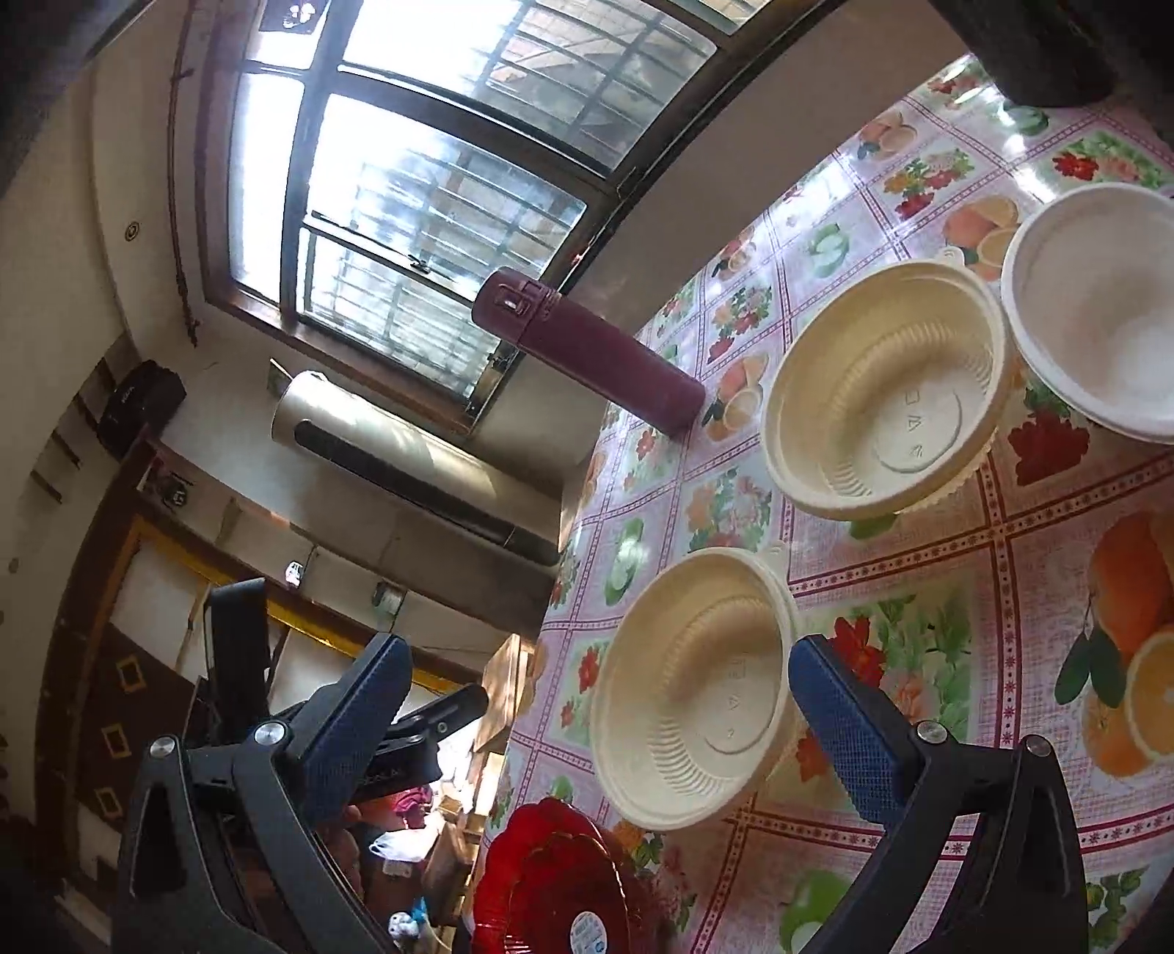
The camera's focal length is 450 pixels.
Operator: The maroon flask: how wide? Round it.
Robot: 6 centimeters.
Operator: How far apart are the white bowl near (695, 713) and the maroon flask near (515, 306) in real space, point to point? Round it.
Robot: 33 centimeters.
